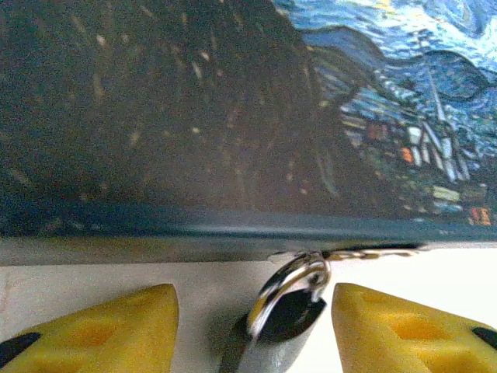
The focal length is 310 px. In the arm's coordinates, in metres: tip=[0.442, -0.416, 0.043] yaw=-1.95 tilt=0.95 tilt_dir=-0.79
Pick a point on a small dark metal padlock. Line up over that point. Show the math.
Small dark metal padlock: at (276, 334)
Going straight down, the gripper lands at: (254, 298)
Offset right in the image ≈ 0.001 m
Offset up in the image ≈ -0.009 m
Image right, in the arm's axes = (cos(yaw), sin(yaw)) = (cos(-1.95), sin(-1.95)) = (-0.370, -0.929)
Image up, in the arm's axes = (-sin(yaw), cos(yaw)) = (0.929, -0.370)
Move = offset right × image right + offset up × image up = 0.001 × (-0.370, -0.929) + (-0.009) × (0.929, -0.370) = (-0.009, 0.002) m
New position = tip + move = (0.442, -0.416) + (-0.009, 0.002) = (0.433, -0.414) m
Distance to move = √((-0.009)² + 0.002²) = 0.009 m
Lined up to begin with (within 0.02 m)? 0.009 < 0.02, so yes
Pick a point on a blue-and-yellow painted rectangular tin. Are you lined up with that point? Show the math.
Blue-and-yellow painted rectangular tin: at (195, 116)
Going straight down, the gripper lands at: (254, 298)
Offset right in the image ≈ -0.039 m
Offset up in the image ≈ 0.019 m
Image right, in the arm's axes = (cos(yaw), sin(yaw)) = (cos(-1.95), sin(-1.95)) = (-0.370, -0.929)
Image up, in the arm's axes = (-sin(yaw), cos(yaw)) = (0.929, -0.370)
Move = offset right × image right + offset up × image up = -0.039 × (-0.370, -0.929) + 0.019 × (0.929, -0.370) = (0.032, 0.029) m
New position = tip + move = (0.442, -0.416) + (0.032, 0.029) = (0.474, -0.387) m
Distance to move = √(0.032² + 0.029²) = 0.043 m
Lined up (within 0.02 m)? 0.043 ≥ 0.02, so no
